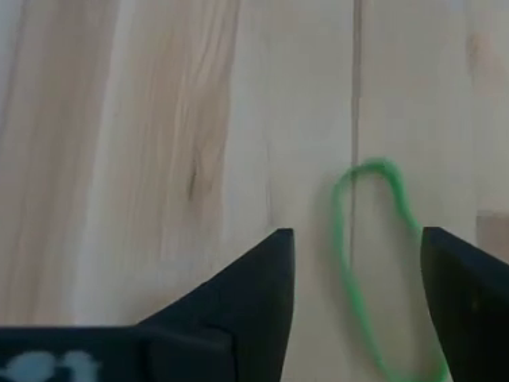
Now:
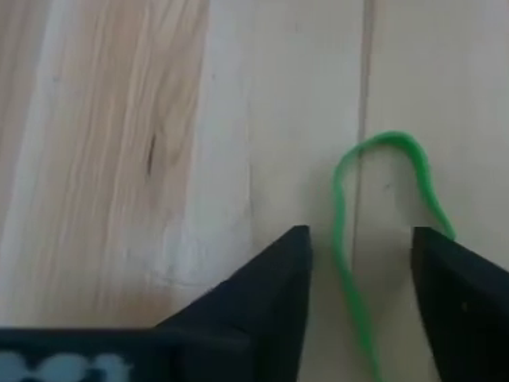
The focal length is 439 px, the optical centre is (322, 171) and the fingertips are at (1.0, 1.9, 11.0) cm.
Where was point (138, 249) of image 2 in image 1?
[185, 257]
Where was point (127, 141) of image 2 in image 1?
[174, 167]
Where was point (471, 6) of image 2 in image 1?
[437, 57]
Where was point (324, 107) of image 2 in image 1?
[325, 140]
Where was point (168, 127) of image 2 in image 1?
[204, 157]
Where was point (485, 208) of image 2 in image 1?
[449, 215]
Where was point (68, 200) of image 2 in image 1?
[130, 218]
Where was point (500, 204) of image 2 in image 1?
[461, 211]
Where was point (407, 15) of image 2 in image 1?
[386, 66]
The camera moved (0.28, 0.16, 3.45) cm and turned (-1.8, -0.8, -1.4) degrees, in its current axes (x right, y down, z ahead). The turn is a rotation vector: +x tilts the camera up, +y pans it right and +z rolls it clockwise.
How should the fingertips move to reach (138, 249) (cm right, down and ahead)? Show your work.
Same point in image 1: (185, 257)
Lens distortion: small
Without the rotation = (185, 257) rotated by (1.8, 0.8, 1.4) degrees = (191, 239)
Disparity in x = 191 - 138 = 53 px
Pixels from centre = 191 - 322 = -131 px
Depth = (focal length · move right - pixels from centre · move ahead) / disparity = (439 · 0.28 - (-131) · 3.45) / 53 = (122.92 - (-451.95)) / 53 = 574.87 / 53 = 10.8 cm
Right of the camera = (x - centre x) · depth / focal length = (138 - 322) · 10.8 / 439 = -4.5 cm
Down from the camera = (y - centre y) · depth / focal length = (249 - 171) · 10.8 / 439 = 1.9 cm
Offset = (right, down, depth) - fingertips = (-4.5, 1.9, 10.8) - (1.0, 1.9, 11.0) = (-5.5, 0.0, -0.2) cm
Between the fingers? no
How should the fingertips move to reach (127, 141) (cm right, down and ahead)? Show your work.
Same point in image 1: (174, 167)
Lens distortion: small
Without the rotation = (174, 167) rotated by (1.8, 0.8, 1.4) degrees = (181, 150)
Disparity in x = 181 - 127 = 54 px
Pixels from centre = 181 - 322 = -141 px
Depth = (focal length · move right - pixels from centre · move ahead) / disparity = (439 · 0.28 - (-141) · 3.45) / 54 = (122.92 - (-486.45)) / 54 = 609.37 / 54 = 11.3 cm
Right of the camera = (x - centre x) · depth / focal length = (127 - 322) · 11.3 / 439 = -5.0 cm
Down from the camera = (y - centre y) · depth / focal length = (141 - 171) · 11.3 / 439 = -0.8 cm
Offset = (right, down, depth) - fingertips = (-5.0, -0.8, 11.3) - (1.0, 1.9, 11.0) = (-6.0, -2.7, 0.3) cm
Between the fingers? no
